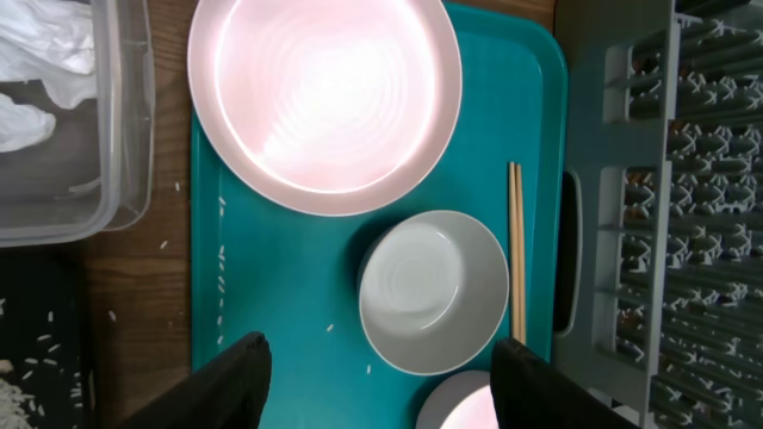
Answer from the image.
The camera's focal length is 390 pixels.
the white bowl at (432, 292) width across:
11.5 cm.
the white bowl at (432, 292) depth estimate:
32.3 cm.
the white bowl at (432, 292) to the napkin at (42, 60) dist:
29.2 cm.
